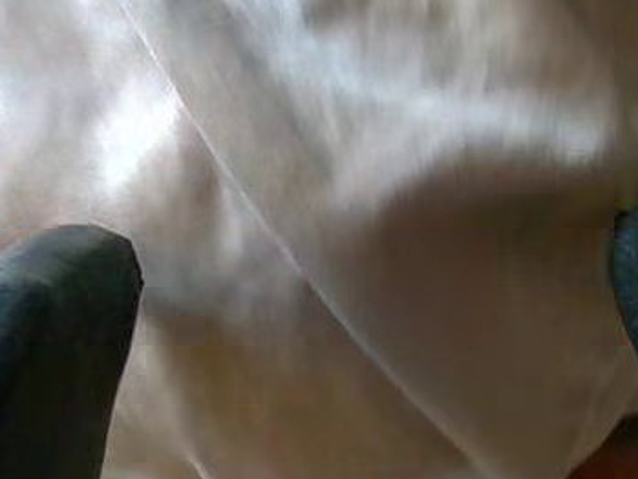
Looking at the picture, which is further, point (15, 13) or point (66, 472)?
point (15, 13)

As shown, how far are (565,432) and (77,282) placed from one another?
0.082 m

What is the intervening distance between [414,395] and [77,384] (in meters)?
0.049

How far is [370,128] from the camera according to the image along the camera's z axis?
93 millimetres

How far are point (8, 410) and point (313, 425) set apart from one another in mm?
59

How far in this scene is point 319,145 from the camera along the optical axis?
94 millimetres

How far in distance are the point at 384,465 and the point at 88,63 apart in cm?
7.5

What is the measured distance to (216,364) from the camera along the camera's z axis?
112 mm

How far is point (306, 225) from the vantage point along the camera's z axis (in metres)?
0.093

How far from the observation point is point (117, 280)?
9.0cm

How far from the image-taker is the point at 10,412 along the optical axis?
65mm

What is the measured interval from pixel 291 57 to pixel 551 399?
0.065 metres

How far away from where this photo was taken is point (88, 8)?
10.5 cm

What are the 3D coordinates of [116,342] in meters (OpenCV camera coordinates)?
(-0.025, 0.013, 0.092)

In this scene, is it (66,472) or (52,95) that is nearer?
(66,472)

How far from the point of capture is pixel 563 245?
10.1 centimetres

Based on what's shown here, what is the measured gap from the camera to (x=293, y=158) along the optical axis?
9.4 centimetres

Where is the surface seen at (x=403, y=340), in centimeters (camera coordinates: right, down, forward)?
(1.2, 1.4, 10.1)

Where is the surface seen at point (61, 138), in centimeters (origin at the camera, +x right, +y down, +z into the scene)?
(-3.6, -1.4, 10.7)
